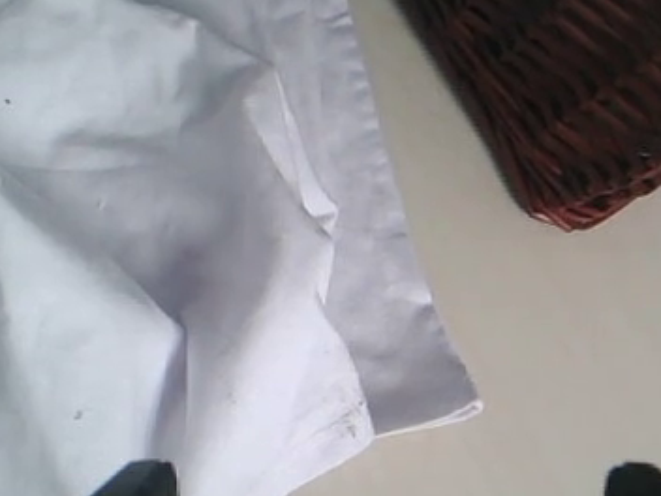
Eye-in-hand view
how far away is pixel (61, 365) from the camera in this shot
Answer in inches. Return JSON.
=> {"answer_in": 15.3}
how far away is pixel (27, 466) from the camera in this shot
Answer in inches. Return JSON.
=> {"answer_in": 14.8}
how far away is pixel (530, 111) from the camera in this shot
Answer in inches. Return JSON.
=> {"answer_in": 17.8}
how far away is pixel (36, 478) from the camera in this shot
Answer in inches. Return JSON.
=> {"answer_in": 14.8}
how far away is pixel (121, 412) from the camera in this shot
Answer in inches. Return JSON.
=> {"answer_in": 15.5}
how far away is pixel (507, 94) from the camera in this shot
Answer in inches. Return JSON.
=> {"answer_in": 18.1}
